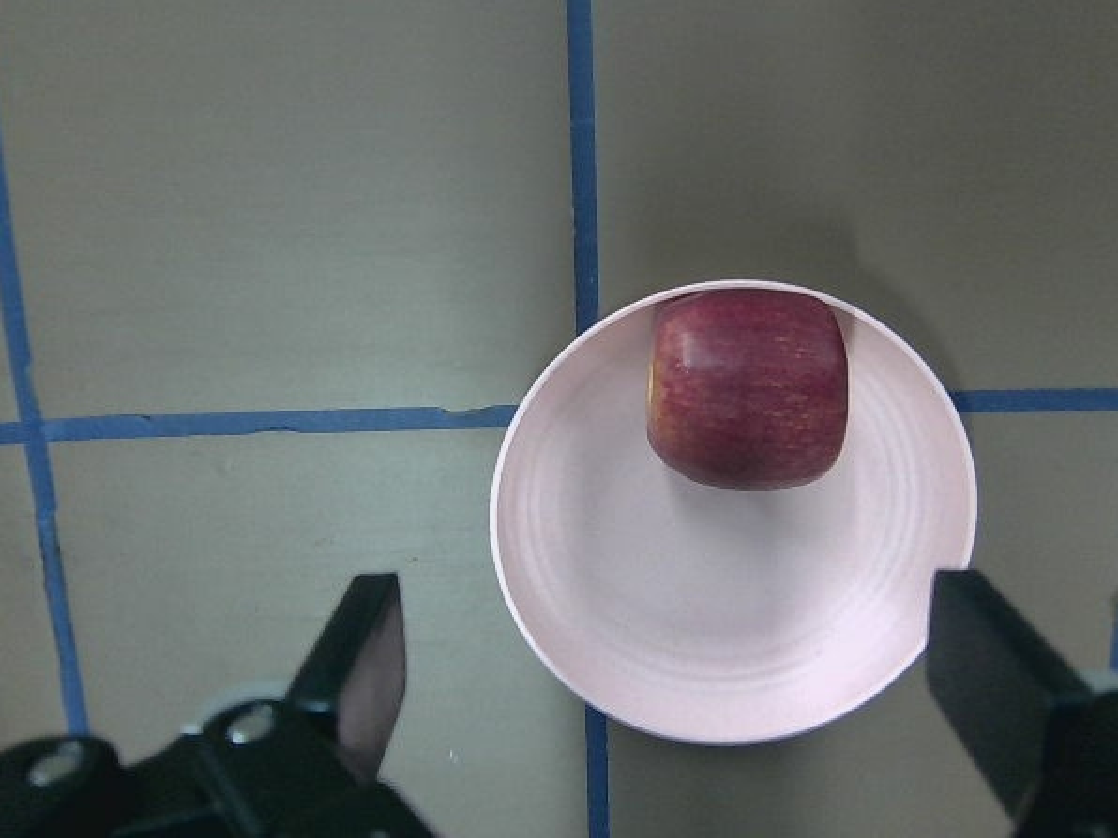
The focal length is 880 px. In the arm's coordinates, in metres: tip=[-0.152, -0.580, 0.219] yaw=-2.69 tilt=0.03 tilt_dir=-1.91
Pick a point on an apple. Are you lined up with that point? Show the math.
Apple: pixel (749, 360)
Spot straight below the gripper: (629, 387)
Error right in the picture ≈ 0.038 m
Error up in the picture ≈ 0.021 m
Picture right, in the arm's axes = (cos(yaw), sin(yaw)) = (cos(-2.69), sin(-2.69)) = (-0.900, -0.436)
Picture up, in the arm's axes = (-sin(yaw), cos(yaw)) = (0.436, -0.900)
Move = error right × picture right + error up × picture up = 0.038 × (-0.900, -0.436) + 0.021 × (0.436, -0.900) = (-0.025, -0.035) m
New position = tip + move = (-0.152, -0.580) + (-0.025, -0.035) = (-0.177, -0.615) m
Length of the move = √((-0.025)² + (-0.035)²) = 0.043 m
Lined up (within 0.02 m)? 0.043 ≥ 0.02, so no
